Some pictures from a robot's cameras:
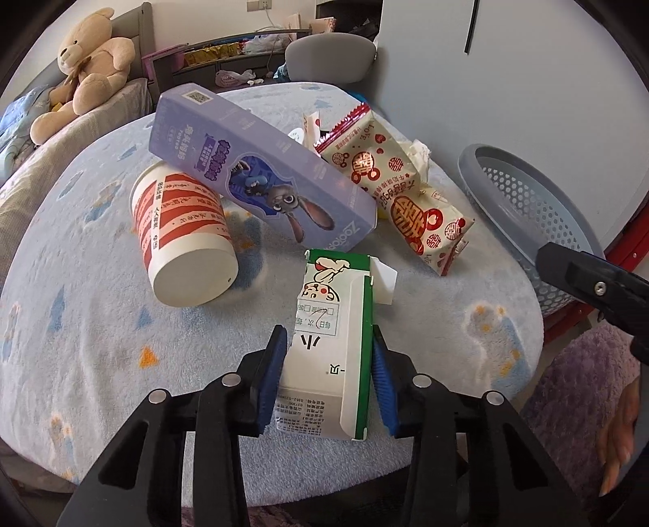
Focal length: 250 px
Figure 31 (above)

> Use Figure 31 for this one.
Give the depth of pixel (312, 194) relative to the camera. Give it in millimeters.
128
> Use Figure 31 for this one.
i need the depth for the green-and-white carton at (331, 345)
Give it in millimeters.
107
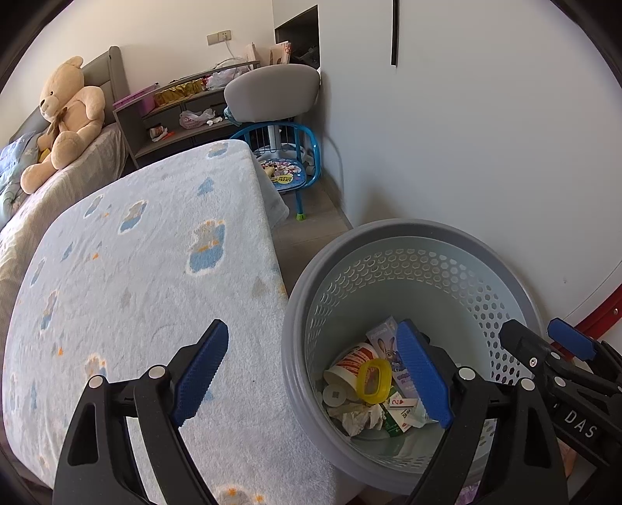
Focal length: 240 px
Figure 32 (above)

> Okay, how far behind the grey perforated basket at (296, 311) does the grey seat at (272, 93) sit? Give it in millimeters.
511
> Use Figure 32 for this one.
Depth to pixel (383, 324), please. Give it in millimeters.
339
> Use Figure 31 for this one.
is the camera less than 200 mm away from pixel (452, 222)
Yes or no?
yes
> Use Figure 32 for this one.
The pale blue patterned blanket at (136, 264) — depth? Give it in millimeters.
258
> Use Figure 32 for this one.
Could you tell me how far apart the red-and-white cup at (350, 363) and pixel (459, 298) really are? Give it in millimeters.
184
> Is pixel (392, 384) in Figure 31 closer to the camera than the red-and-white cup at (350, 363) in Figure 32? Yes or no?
yes
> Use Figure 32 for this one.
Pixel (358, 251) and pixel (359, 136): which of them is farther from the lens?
pixel (359, 136)
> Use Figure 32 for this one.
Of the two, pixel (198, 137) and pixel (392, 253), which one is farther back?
pixel (198, 137)
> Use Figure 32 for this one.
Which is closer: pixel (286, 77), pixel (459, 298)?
pixel (459, 298)
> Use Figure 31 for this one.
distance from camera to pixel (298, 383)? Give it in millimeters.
96
